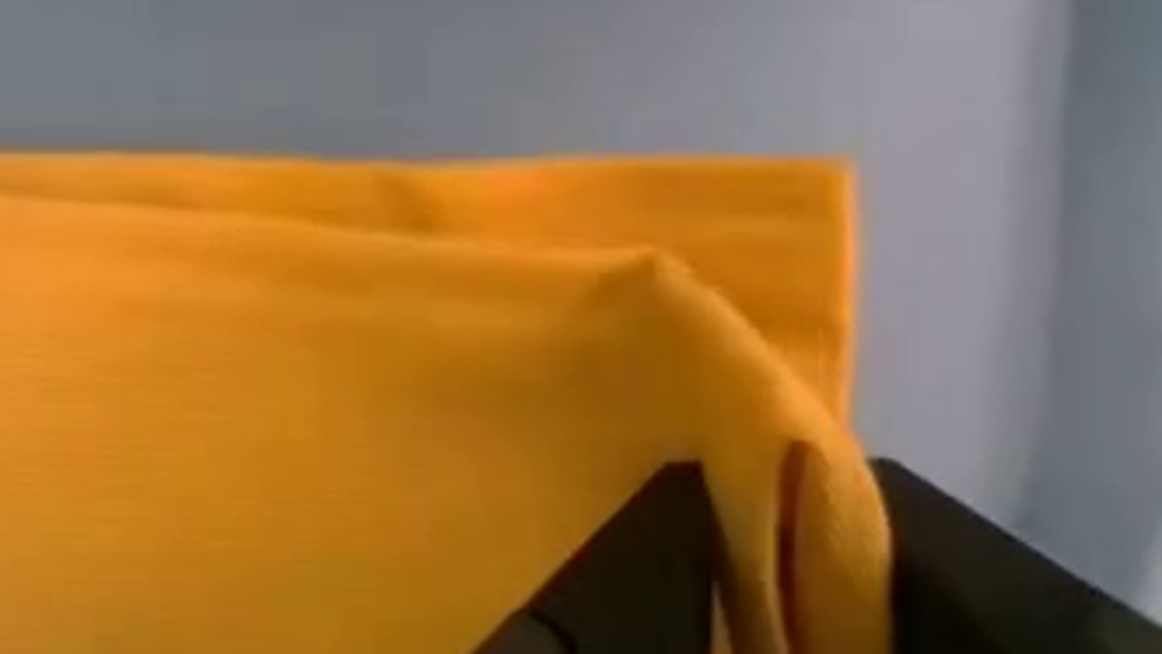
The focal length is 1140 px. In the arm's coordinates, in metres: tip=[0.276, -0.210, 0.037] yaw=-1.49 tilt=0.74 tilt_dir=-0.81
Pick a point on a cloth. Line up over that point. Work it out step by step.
Cloth: pixel (799, 529)
Going straight down, the gripper lands at: (574, 476)
Offset right in the image ≈ -0.009 m (measured parallel to the ground, though from here the point appears right of the landing spot)
Offset up in the image ≈ -0.001 m
Image right, in the arm's axes = (cos(yaw), sin(yaw)) = (cos(-1.49), sin(-1.49)) = (0.081, -0.997)
Image up, in the arm's axes = (-sin(yaw), cos(yaw)) = (0.997, 0.081)
Move = offset right × image right + offset up × image up = -0.009 × (0.081, -0.997) + (-0.001) × (0.997, 0.081) = (-0.002, 0.009) m
New position = tip + move = (0.276, -0.210) + (-0.002, 0.009) = (0.274, -0.201) m
Distance to move = √((-0.002)² + 0.009²) = 0.009 m
Already lined up (within 0.02 m)? 0.009 < 0.02, so yes
